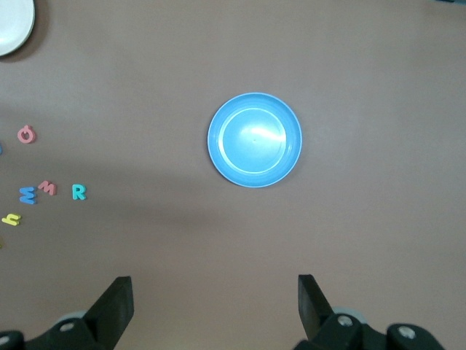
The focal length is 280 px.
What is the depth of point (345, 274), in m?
0.641
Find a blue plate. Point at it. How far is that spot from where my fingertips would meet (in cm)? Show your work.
Where the fingertips would meet: pixel (216, 278), depth ≈ 16.4 cm
Blue plate: pixel (255, 138), depth ≈ 61.1 cm
Ahead = object depth - fingertip depth = 61.1 - 16.4 = 44.7 cm
Right of the fingertips ≈ 5.5 cm
Down from the fingertips ≈ -14.2 cm
Distance = √(ahead² + right² + down²) = √(44.7² + 5.5² + (-14.2)²) = 47.2 cm
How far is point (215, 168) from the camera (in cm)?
62.1
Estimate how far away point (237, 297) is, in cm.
64.7
